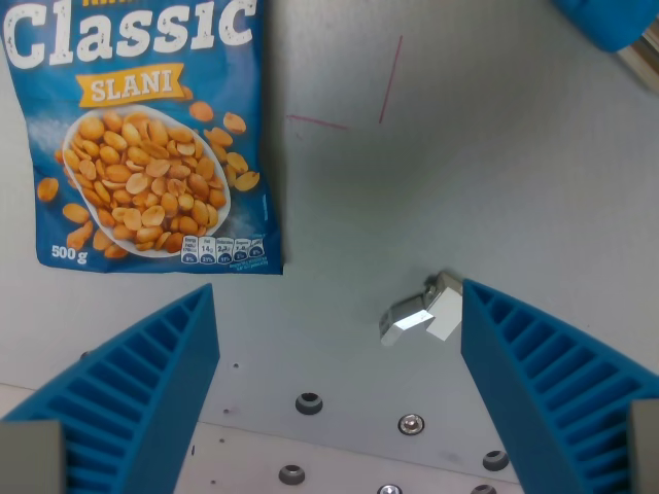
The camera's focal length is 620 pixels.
Question: The peanut bag @ (145, 135) — depth?
Options: 269 mm | 155 mm | 466 mm
Answer: 269 mm

Question: The pale grey counter @ (463, 175) — depth?
Options: 297 mm | 206 mm | 142 mm
Answer: 297 mm

Question: The point at (116, 124) — depth?
Options: 1272 mm | 123 mm | 268 mm | 583 mm
Answer: 268 mm

